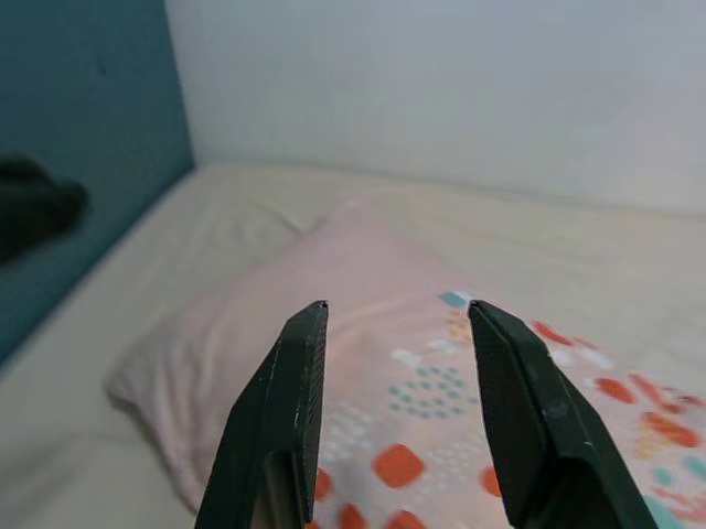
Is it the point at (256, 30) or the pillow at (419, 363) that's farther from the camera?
the point at (256, 30)
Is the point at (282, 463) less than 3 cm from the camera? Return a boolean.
false
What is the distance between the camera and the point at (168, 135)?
88.2 cm
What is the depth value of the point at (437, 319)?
40.0 cm
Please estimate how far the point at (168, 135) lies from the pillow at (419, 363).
75.0 cm
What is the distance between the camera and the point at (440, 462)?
29.4 cm
